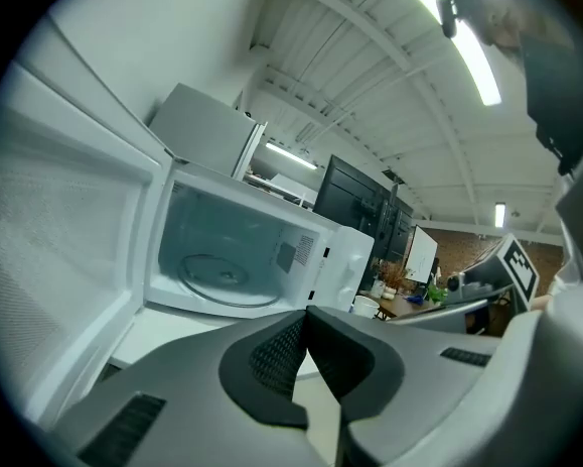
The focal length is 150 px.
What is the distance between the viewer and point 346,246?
0.321 metres

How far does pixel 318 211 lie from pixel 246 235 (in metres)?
0.838

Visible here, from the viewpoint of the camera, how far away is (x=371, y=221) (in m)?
1.293

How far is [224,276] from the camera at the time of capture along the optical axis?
367 mm

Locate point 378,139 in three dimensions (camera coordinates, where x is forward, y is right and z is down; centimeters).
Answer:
(225.1, 153.8, -172.2)

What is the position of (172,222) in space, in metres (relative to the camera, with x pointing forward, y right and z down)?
(0.287, -0.257, -0.024)

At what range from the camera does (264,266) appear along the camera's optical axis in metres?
0.528

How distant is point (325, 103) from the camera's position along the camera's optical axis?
191.9cm

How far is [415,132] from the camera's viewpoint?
5.487 ft

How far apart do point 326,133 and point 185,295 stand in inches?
124.36

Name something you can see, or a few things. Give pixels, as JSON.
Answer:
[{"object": "round glass turntable plate", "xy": [224, 274]}]

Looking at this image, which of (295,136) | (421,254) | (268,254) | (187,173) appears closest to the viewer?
(187,173)

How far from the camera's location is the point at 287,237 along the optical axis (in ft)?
1.537

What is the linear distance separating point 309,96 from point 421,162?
2.395 metres

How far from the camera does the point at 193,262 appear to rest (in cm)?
36.7

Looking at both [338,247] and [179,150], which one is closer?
[338,247]

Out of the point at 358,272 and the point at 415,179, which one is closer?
the point at 358,272

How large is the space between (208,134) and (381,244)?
5.058 ft
